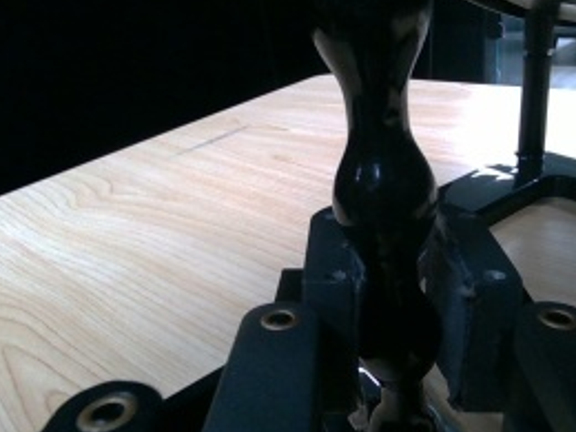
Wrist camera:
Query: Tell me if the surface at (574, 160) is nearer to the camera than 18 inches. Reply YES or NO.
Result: YES
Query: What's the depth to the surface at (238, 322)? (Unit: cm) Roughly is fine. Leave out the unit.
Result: 22
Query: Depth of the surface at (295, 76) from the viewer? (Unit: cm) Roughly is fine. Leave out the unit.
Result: 146
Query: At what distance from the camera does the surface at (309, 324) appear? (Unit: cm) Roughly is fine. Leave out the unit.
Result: 7
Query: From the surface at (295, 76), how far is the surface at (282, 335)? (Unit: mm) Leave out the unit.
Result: 1455
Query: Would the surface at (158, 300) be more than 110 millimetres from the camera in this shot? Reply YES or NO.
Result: YES
